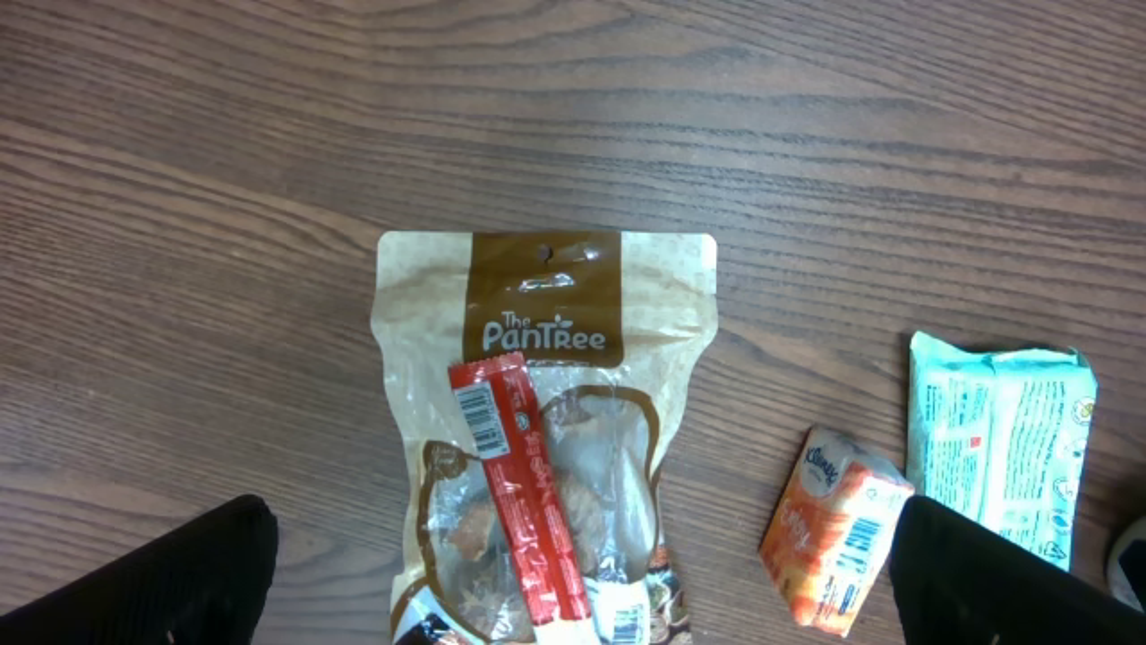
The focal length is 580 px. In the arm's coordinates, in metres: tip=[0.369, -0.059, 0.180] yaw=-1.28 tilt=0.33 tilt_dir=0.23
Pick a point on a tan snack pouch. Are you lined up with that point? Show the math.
Tan snack pouch: pixel (595, 301)
Going straight down, the gripper lands at: (565, 353)
Error right in the picture ≈ 0.014 m
Error up in the picture ≈ 0.021 m
Picture right, in the arm's axes = (cos(yaw), sin(yaw)) = (cos(-1.28), sin(-1.28)) = (0.287, -0.958)
Picture up, in the arm's axes = (-sin(yaw), cos(yaw)) = (0.958, 0.287)
Move = error right × picture right + error up × picture up = 0.014 × (0.287, -0.958) + 0.021 × (0.958, 0.287) = (0.024, -0.007) m
Target = tip + move = (0.369, -0.059) + (0.024, -0.007) = (0.393, -0.066) m
Distance to move = √(0.024² + (-0.007)²) = 0.025 m
Lined up (within 0.02 m)? 0.025 ≥ 0.02, so no
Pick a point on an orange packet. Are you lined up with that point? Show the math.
Orange packet: pixel (826, 547)
Going straight down, the gripper lands at: (565, 353)
Error right in the picture ≈ 0.110 m
Error up in the picture ≈ -0.079 m
Picture right, in the arm's axes = (cos(yaw), sin(yaw)) = (cos(-1.28), sin(-1.28)) = (0.287, -0.958)
Picture up, in the arm's axes = (-sin(yaw), cos(yaw)) = (0.958, 0.287)
Move = error right × picture right + error up × picture up = 0.110 × (0.287, -0.958) + (-0.079) × (0.958, 0.287) = (-0.044, -0.128) m
Target = tip + move = (0.369, -0.059) + (-0.044, -0.128) = (0.325, -0.187) m
Distance to move = √((-0.044)² + (-0.128)²) = 0.135 m
Lined up (within 0.02 m)? 0.135 ≥ 0.02, so no
